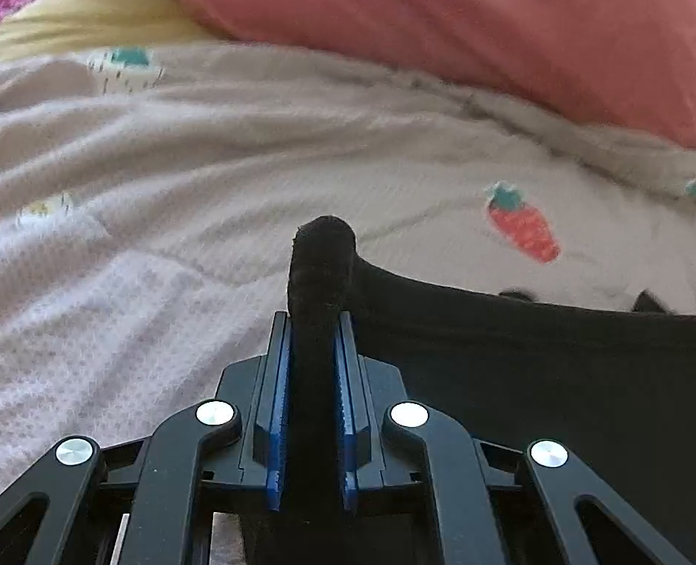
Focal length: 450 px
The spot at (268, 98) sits 29.7 centimeters from the camera.
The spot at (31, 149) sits 20.1 centimeters from the camera.
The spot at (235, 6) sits 34.1 centimeters from the camera.
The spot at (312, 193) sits 26.3 centimeters from the camera.
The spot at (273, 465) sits 7.4 centimeters from the camera.
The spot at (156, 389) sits 16.6 centimeters from the camera.
